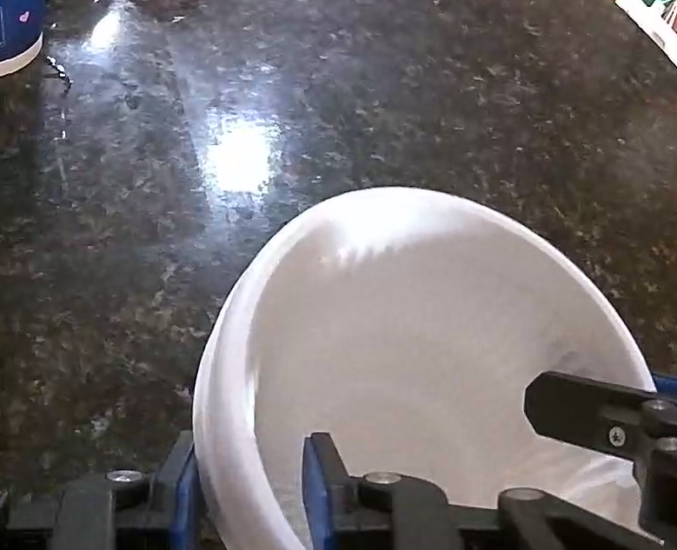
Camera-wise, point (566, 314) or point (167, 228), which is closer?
point (566, 314)
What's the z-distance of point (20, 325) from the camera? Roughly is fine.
21 centimeters
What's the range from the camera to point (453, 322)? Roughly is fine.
19 centimeters
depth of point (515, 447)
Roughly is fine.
19 centimeters
